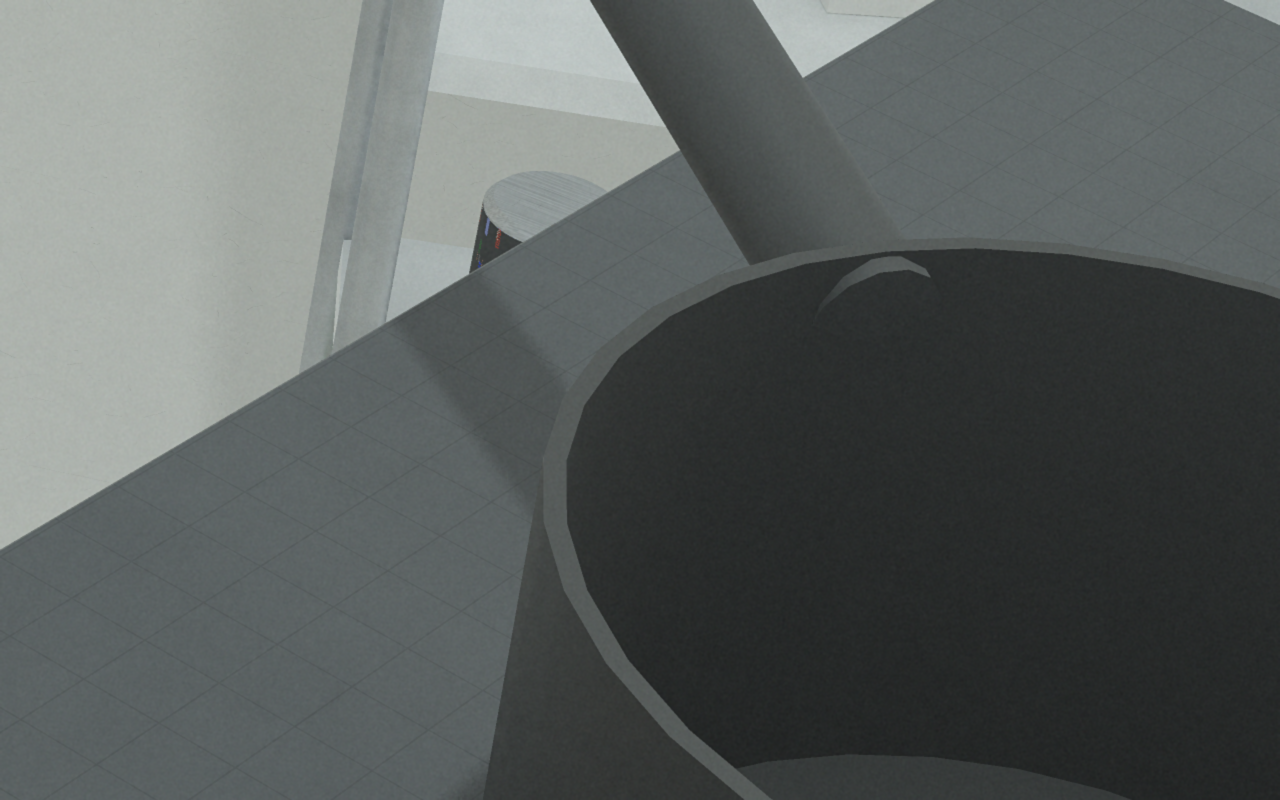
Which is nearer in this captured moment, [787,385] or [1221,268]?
[787,385]

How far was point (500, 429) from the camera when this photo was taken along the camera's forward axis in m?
0.720

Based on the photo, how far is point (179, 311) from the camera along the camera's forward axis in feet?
8.069

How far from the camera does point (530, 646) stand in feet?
1.745

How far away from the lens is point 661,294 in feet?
2.522

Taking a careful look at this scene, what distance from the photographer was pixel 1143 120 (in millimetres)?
865

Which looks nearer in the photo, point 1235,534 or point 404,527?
point 1235,534

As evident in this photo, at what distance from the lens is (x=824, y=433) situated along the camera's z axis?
0.615 m

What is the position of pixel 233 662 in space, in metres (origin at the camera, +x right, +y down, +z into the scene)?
(-0.063, 0.041, 0.650)

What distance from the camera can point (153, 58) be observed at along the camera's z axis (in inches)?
106.76

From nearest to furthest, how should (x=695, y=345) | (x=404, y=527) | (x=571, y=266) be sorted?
1. (x=695, y=345)
2. (x=404, y=527)
3. (x=571, y=266)

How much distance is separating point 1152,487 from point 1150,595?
0.019 m

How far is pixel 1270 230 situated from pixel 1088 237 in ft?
0.136

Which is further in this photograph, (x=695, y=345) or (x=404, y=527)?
(x=404, y=527)

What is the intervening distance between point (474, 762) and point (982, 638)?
8.0 cm

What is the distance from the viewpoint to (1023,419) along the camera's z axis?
625mm

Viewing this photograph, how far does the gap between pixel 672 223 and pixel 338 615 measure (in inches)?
6.02

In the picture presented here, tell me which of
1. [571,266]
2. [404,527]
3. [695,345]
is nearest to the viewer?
[695,345]

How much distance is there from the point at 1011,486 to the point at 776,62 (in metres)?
0.073

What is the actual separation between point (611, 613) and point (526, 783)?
71mm

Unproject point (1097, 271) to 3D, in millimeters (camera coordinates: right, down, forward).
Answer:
(67, -19, 613)

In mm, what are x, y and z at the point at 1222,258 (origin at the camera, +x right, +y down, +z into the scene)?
(114, -28, 821)

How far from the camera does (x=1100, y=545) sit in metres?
0.637
